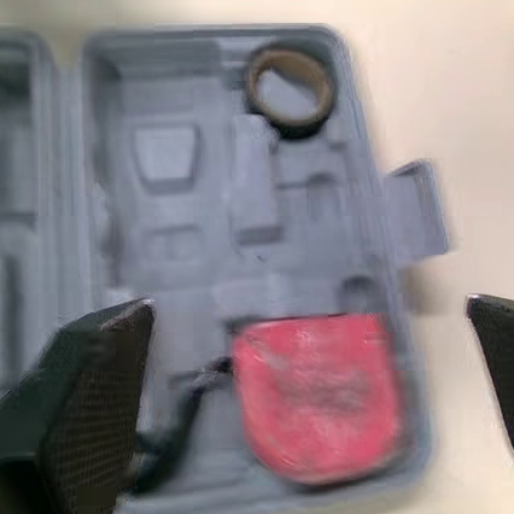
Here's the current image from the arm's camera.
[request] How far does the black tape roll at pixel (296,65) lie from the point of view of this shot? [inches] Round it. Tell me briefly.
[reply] Depth: 9 inches.
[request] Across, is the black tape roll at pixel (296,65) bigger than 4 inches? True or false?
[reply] false
